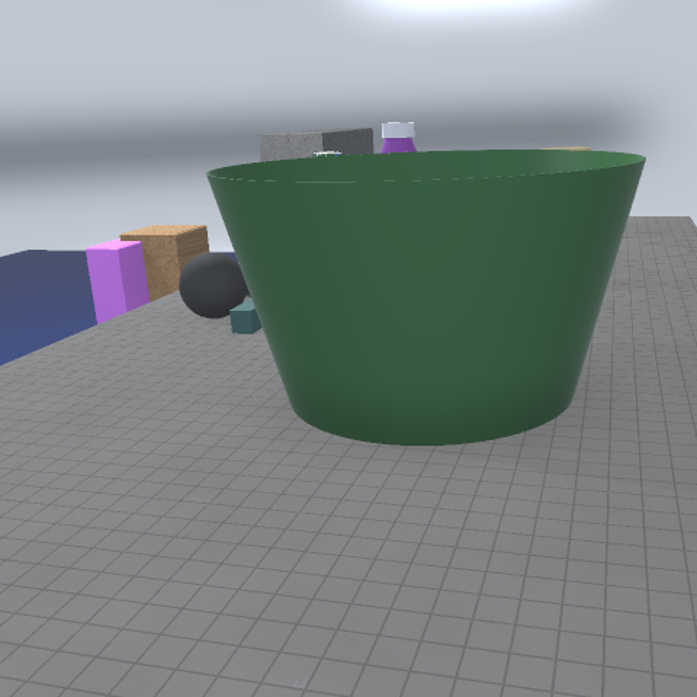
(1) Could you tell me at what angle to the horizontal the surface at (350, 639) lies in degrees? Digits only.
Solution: 0
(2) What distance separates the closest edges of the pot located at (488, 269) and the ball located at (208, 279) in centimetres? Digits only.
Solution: 13.9
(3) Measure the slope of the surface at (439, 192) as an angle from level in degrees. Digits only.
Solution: 76
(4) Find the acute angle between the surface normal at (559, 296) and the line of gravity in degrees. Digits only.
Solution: 76
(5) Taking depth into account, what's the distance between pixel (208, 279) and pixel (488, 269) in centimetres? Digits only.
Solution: 34.9
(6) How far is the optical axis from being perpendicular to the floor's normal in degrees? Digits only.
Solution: 17
